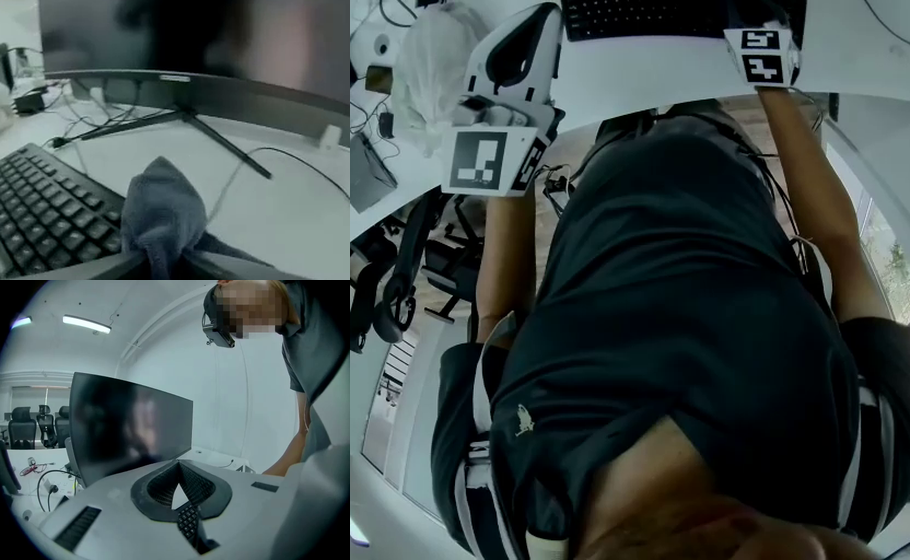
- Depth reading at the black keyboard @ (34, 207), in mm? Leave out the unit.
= 143
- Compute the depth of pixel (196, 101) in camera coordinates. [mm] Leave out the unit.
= 420
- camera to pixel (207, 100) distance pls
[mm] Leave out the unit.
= 410
